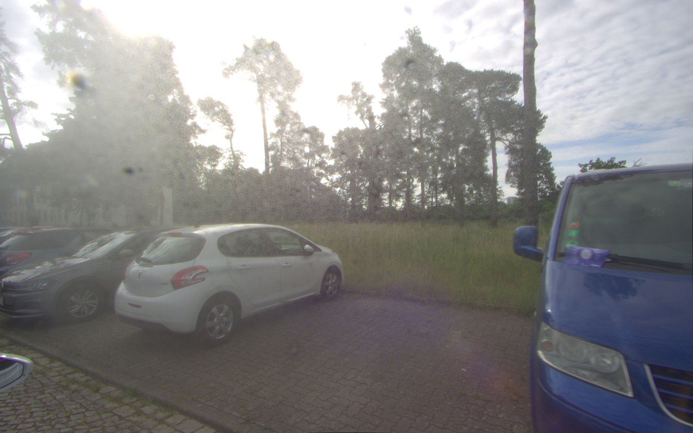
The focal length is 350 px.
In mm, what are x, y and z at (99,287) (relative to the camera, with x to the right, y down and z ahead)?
(-4230, 1052, 6062)

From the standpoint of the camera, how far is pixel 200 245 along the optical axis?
15.1ft

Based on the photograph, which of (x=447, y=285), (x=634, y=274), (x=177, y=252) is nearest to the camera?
(x=634, y=274)

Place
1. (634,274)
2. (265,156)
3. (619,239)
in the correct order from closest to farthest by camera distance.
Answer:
(634,274), (619,239), (265,156)

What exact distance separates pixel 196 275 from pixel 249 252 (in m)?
0.92

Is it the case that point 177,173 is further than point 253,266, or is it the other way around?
point 177,173

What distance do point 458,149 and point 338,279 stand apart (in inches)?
1652

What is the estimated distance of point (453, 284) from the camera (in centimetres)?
664

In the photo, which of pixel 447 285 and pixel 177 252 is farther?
pixel 447 285

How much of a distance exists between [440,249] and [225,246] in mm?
7333

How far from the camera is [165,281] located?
168 inches

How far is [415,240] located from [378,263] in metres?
2.41

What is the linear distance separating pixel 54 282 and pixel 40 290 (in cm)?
24

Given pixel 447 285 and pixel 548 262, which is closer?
pixel 548 262

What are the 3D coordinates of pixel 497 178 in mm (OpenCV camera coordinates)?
(18418, -5255, 43217)

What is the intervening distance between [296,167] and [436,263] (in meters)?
58.8

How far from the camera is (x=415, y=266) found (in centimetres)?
881

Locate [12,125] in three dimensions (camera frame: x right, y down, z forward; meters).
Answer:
(-28.72, -8.05, 30.38)

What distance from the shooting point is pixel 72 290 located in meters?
5.58

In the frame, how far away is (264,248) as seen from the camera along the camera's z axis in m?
5.31

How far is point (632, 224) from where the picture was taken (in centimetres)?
314

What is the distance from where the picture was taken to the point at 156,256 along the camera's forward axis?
4.57 m

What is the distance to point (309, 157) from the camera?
192 feet
